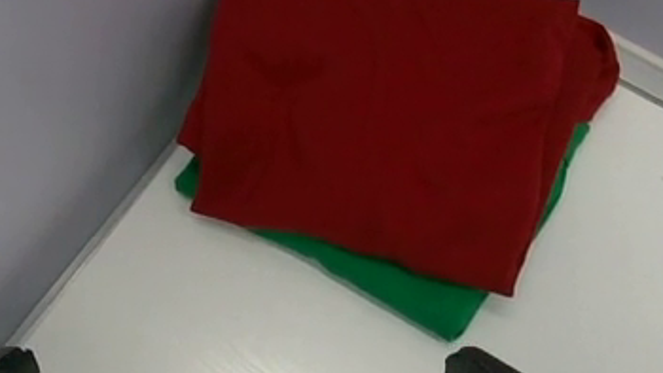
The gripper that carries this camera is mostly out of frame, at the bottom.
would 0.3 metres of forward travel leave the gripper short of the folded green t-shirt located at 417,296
No
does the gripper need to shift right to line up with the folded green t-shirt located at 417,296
Yes
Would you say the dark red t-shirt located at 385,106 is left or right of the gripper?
Right
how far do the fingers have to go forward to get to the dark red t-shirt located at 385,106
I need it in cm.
28.8 centimetres
